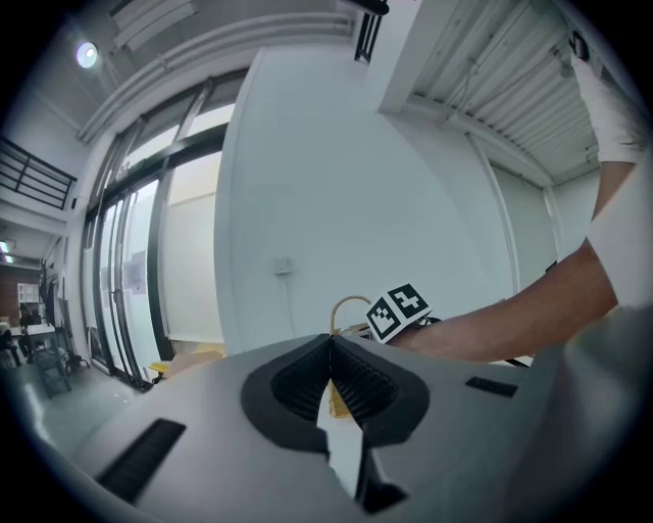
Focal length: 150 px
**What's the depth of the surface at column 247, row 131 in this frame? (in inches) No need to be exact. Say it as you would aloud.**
Thirty-three inches.

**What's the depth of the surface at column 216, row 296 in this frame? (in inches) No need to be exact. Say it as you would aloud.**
Twenty-seven inches.

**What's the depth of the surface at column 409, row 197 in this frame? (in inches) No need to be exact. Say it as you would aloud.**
Thirty-four inches.

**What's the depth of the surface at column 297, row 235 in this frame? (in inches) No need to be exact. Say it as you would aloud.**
Thirty-one inches.

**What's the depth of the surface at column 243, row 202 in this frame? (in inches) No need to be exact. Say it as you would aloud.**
Thirty-one inches.

